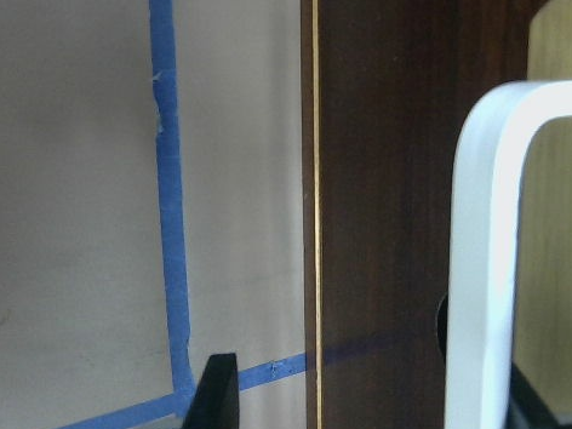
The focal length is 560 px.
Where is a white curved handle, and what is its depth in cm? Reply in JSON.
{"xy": [503, 123], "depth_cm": 11.7}
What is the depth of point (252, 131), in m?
0.256
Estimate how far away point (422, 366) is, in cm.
20.9
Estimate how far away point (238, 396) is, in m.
0.153
